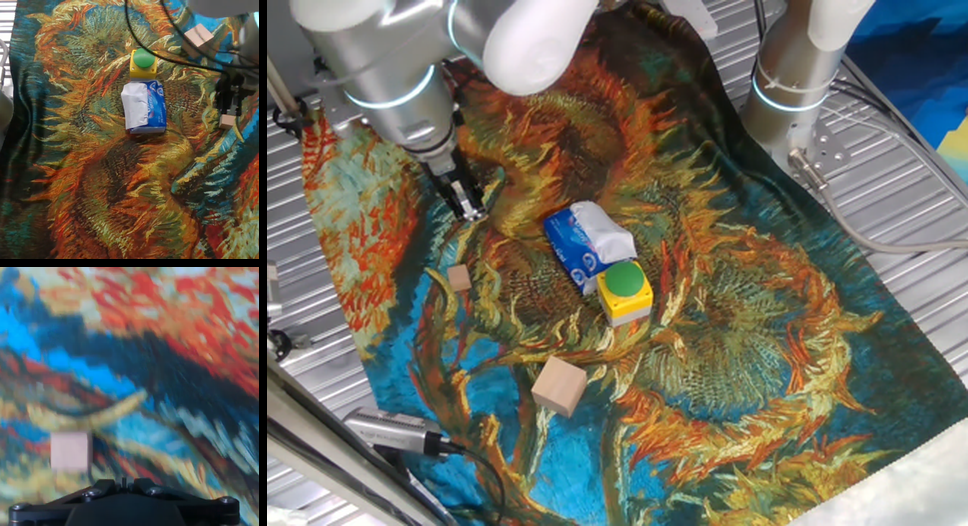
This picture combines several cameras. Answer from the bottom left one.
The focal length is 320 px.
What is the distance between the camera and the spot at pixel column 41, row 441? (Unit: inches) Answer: 11.2 inches
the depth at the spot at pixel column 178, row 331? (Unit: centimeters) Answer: 27.7 centimeters
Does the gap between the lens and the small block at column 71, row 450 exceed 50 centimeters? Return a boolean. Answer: false
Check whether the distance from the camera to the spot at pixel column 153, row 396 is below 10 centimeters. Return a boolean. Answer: false
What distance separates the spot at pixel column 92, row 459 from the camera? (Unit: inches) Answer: 11.3 inches
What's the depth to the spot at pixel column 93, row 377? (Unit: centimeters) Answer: 28.1 centimeters
